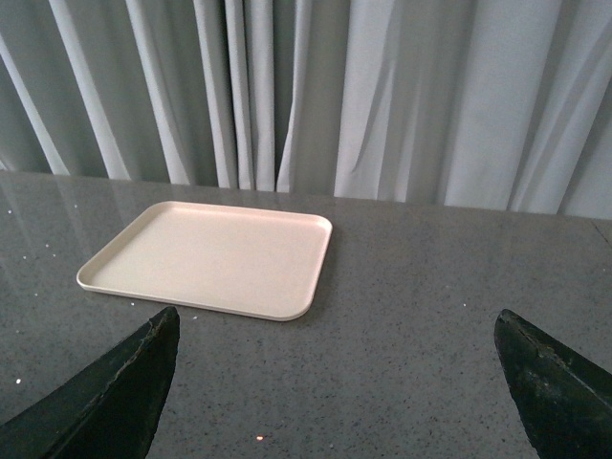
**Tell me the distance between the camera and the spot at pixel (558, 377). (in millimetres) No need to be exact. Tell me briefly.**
About 77 millimetres.

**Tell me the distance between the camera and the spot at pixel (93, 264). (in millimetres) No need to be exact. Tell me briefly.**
About 505 millimetres.

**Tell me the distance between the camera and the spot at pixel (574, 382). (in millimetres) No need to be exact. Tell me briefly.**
About 73 millimetres.

